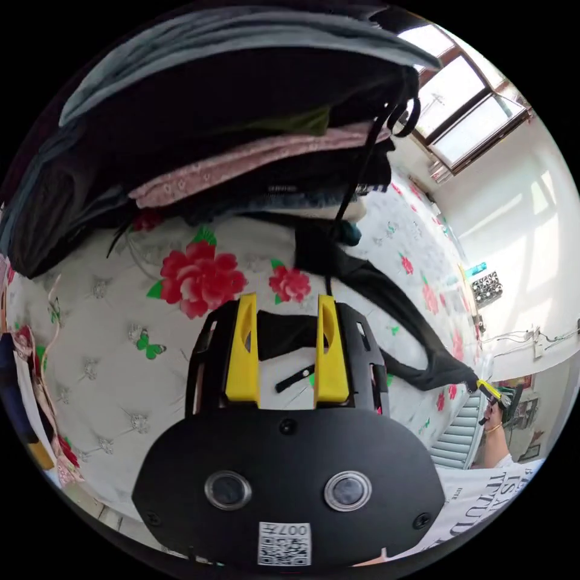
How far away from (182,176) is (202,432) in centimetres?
23.3

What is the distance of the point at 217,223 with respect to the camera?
0.296 metres

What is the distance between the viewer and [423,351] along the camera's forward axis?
0.409 m

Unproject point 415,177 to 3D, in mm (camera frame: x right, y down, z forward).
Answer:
(1297, -1208, 1218)

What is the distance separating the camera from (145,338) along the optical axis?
0.191m

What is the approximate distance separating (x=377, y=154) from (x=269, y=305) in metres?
0.282

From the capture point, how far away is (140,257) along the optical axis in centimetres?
21.9

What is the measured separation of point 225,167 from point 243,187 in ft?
0.132

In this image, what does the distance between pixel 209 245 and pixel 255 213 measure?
0.391ft

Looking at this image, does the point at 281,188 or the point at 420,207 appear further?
the point at 420,207

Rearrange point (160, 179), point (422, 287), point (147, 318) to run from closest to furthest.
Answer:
point (160, 179) < point (147, 318) < point (422, 287)

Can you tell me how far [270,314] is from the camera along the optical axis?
0.915ft

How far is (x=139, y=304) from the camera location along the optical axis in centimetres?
20.1

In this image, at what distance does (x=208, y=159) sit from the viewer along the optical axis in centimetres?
13.8

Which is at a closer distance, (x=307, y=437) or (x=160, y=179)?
(x=307, y=437)

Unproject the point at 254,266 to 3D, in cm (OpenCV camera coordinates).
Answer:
(-6.5, -5.0, 29.6)

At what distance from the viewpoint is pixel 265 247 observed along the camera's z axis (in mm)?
318

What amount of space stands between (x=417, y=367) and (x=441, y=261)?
2.487ft

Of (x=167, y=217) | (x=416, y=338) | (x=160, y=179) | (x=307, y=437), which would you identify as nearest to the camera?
(x=307, y=437)

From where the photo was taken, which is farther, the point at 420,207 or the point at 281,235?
the point at 420,207

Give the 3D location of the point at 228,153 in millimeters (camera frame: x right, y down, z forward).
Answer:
(-68, -151, 138)

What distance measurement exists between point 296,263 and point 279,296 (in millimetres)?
79

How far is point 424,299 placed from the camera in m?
0.498
